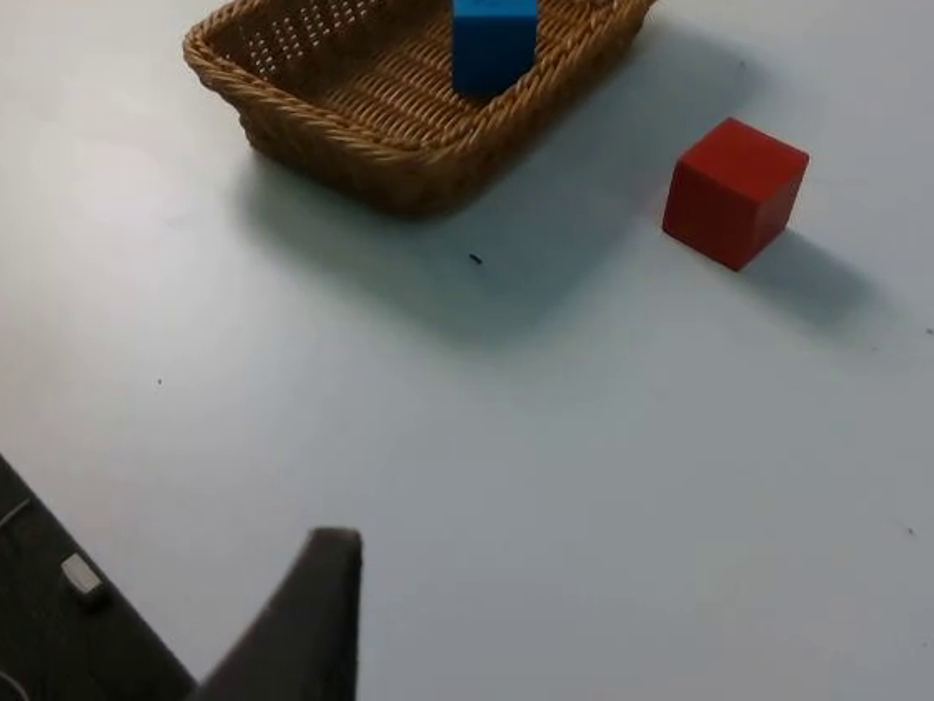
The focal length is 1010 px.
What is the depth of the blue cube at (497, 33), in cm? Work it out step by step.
Physical size ≈ 4.8 cm
Edges: (453, 33), (535, 33)
Size in the image = 535 - 453 = 82 px
Distance from the camera = focal length · physical size / size in the image = 1010 · 4.8 / 82 = 59.1 cm
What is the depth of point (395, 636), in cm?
41.1
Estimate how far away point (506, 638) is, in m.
0.409
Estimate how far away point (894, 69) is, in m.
0.660
